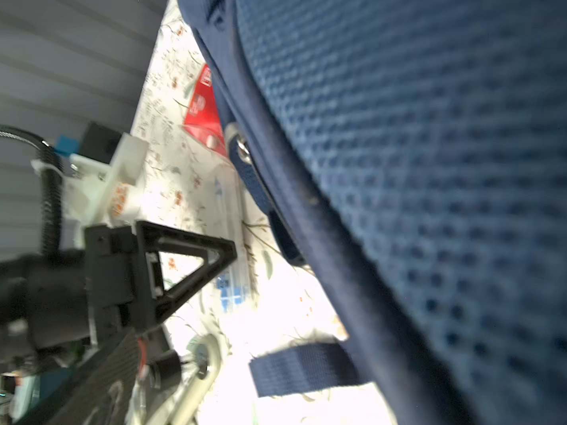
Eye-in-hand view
Input: Rotate the picture 270 degrees clockwise. Does the navy strap at (x=315, y=366) end up below or above the red packet at (x=201, y=121)? Format: JSON
Output: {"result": "above"}
Input: After turning the image 90 degrees clockwise, is the navy strap at (x=315, y=366) below or above the red packet at (x=201, y=121)? Format: JSON
Output: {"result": "below"}
